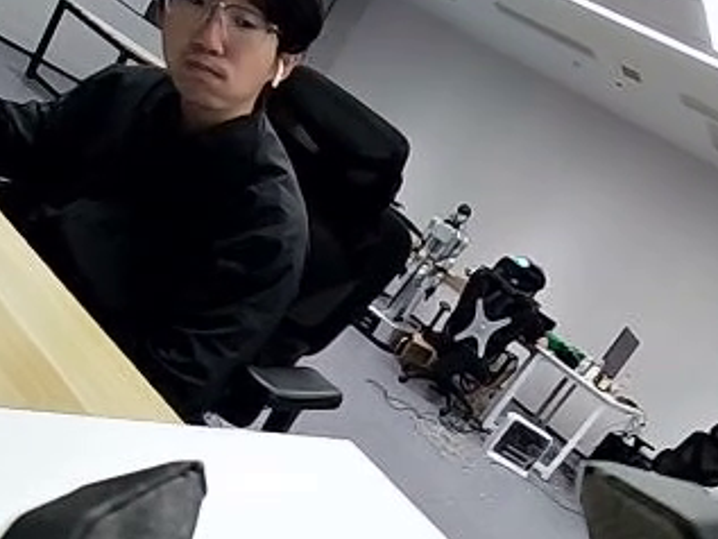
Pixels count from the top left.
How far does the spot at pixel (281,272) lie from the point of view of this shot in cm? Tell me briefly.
The depth at the spot at pixel (281,272) is 93.4 cm.

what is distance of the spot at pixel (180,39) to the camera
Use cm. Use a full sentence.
The distance from the camera to the spot at pixel (180,39) is 92.9 cm.

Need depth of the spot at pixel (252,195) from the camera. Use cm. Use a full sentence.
Looking through the camera, the spot at pixel (252,195) is about 93.9 cm away.

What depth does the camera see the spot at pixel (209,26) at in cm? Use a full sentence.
The camera sees the spot at pixel (209,26) at a depth of 91.5 cm.

